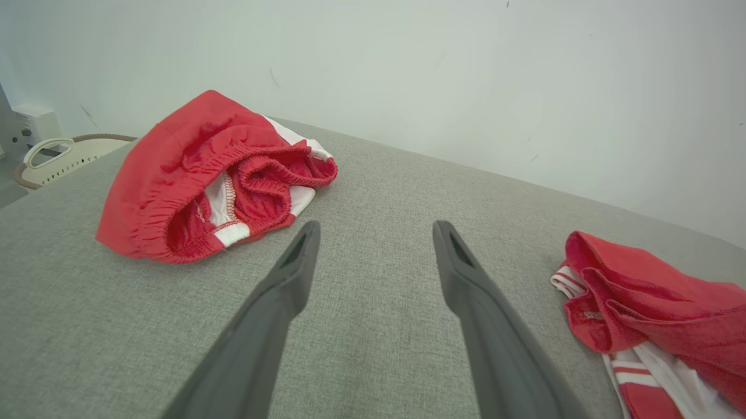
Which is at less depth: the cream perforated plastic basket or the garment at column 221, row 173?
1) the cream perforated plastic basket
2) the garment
2
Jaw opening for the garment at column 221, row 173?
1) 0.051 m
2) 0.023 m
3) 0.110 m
3
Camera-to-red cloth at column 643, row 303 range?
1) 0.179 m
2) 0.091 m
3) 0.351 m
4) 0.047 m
1
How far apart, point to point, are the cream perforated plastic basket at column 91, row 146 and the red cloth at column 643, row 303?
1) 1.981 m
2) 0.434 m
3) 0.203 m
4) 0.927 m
4
